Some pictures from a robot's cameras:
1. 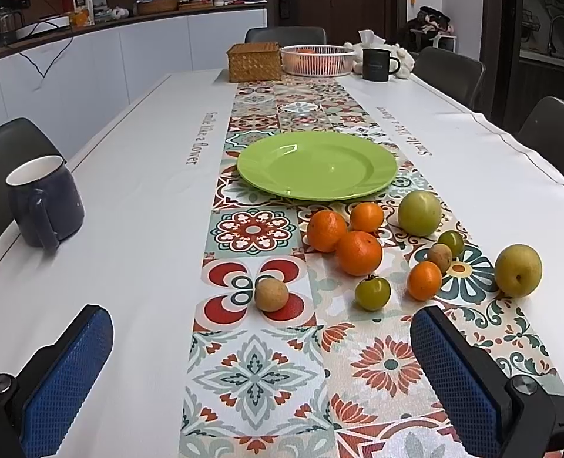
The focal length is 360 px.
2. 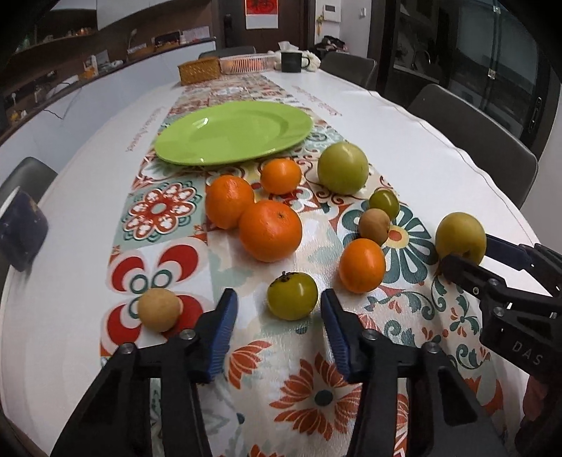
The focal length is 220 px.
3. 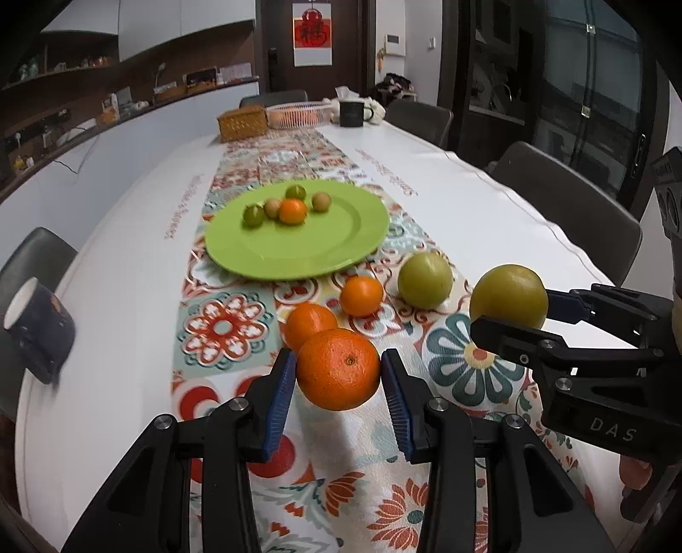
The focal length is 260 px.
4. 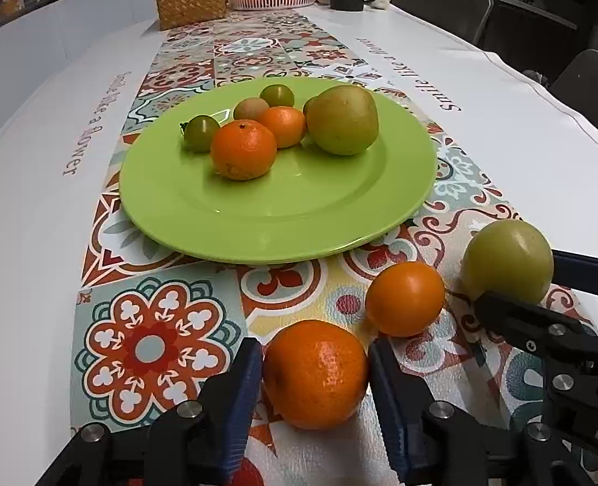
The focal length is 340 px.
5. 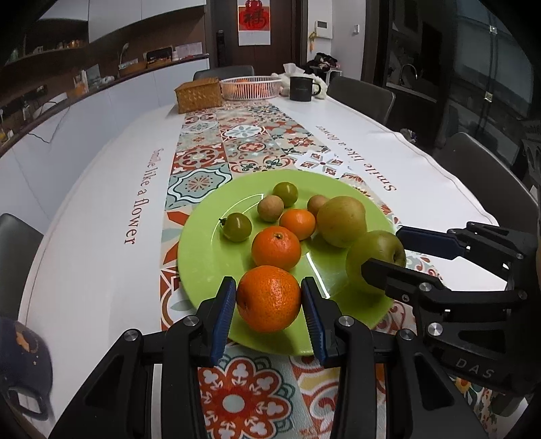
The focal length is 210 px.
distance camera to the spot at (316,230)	21 centimeters
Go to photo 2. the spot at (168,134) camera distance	26 centimeters
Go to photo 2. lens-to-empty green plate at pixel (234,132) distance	27 centimeters
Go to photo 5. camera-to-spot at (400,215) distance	24 centimeters
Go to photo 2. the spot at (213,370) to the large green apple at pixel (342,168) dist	17 centimeters
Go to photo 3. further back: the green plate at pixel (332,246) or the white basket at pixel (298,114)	the white basket
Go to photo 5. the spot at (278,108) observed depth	56 centimeters
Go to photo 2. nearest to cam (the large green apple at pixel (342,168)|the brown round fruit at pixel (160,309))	the brown round fruit
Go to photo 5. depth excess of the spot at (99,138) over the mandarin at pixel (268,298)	90 centimeters
